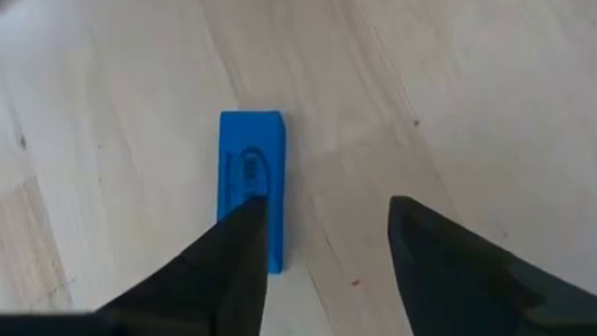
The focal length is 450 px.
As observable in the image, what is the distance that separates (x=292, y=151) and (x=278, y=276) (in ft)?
0.128

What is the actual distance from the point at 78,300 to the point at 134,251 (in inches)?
1.32

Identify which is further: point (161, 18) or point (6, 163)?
point (6, 163)

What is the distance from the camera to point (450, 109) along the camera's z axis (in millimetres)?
125

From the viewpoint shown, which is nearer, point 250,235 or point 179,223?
point 250,235

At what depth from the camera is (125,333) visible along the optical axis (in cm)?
3.8

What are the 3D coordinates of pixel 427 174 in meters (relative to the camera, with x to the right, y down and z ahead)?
(0.036, 0.002, 0.127)

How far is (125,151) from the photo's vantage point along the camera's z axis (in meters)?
0.164

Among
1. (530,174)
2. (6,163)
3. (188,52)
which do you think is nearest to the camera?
(530,174)

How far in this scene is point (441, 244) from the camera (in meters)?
0.082

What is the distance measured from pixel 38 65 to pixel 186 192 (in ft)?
0.289

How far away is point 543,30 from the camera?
4.59 inches

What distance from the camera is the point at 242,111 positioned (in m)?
0.139

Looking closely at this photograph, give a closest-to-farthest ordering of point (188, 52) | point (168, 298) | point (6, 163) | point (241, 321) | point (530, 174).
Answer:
1. point (168, 298)
2. point (241, 321)
3. point (530, 174)
4. point (188, 52)
5. point (6, 163)

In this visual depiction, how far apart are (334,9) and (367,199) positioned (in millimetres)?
58

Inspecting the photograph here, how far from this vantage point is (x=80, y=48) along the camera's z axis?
0.172m

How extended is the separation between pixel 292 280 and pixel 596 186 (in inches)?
3.37

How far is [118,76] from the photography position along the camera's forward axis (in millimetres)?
165

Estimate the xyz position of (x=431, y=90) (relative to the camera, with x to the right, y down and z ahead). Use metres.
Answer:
(0.037, -0.022, 0.127)

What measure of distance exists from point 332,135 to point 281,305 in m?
0.055

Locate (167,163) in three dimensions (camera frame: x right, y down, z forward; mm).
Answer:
(-46, -2, 158)

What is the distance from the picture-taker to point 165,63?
15.8cm

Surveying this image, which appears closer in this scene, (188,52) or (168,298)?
(168,298)
